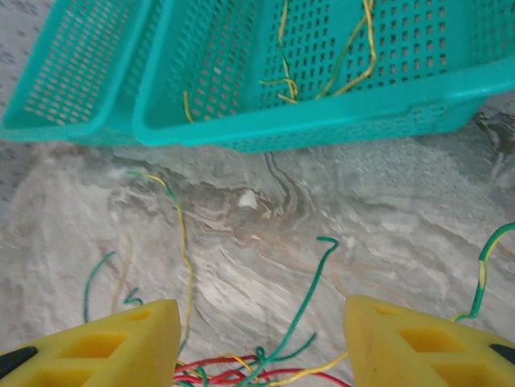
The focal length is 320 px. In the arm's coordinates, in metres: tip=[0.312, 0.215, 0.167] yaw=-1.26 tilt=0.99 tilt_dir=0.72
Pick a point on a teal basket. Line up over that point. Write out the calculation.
Teal basket: pixel (446, 52)
Going straight down, the gripper lands at: (378, 324)
Error right in the picture ≈ 0.087 m
Error up in the picture ≈ 0.188 m
Picture right, in the arm's axes = (cos(yaw), sin(yaw)) = (cos(-1.26), sin(-1.26)) = (0.306, -0.952)
Picture up, in the arm's axes = (-sin(yaw), cos(yaw)) = (0.952, 0.306)
Move = error right × picture right + error up × picture up = 0.087 × (0.306, -0.952) + 0.188 × (0.952, 0.306) = (0.206, -0.025) m
Target = tip + move = (0.312, 0.215) + (0.206, -0.025) = (0.518, 0.190) m
Distance to move = √(0.206² + (-0.025)²) = 0.208 m
Lined up to begin with (within 0.02 m)? 0.208 ≥ 0.02, so no
